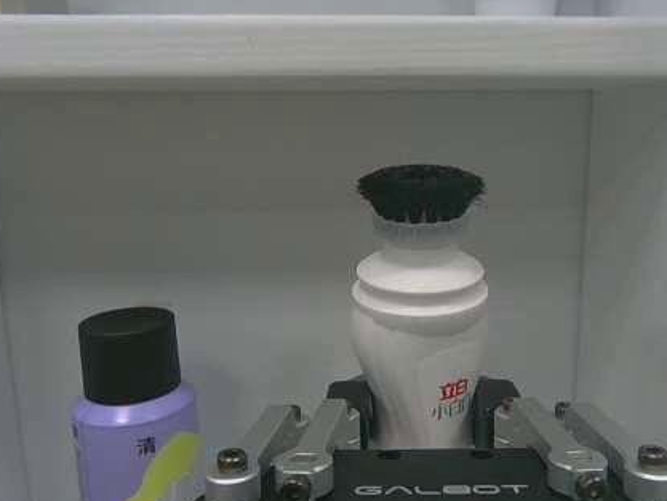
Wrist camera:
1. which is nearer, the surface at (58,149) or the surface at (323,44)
surface at (323,44)
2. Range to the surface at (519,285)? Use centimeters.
28.0
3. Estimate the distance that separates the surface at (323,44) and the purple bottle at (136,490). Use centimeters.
15.5
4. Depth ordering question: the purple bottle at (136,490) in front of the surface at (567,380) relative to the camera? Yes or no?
yes
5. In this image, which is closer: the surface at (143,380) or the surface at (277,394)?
surface at (143,380)
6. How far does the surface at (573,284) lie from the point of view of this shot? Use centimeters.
27.7
